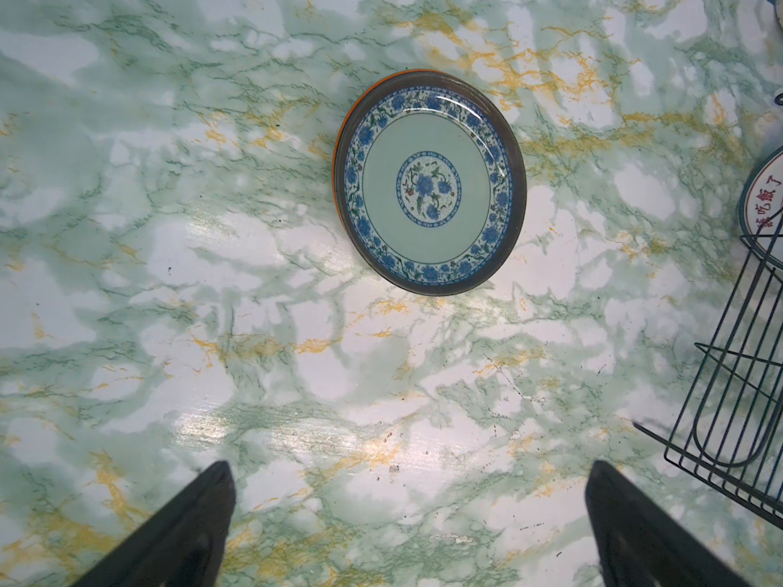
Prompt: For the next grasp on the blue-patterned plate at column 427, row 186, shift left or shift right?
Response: right

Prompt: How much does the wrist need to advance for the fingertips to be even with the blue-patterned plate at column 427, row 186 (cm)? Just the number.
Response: 21.3

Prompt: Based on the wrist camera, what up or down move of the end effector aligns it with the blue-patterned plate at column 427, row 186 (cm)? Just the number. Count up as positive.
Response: +2.1

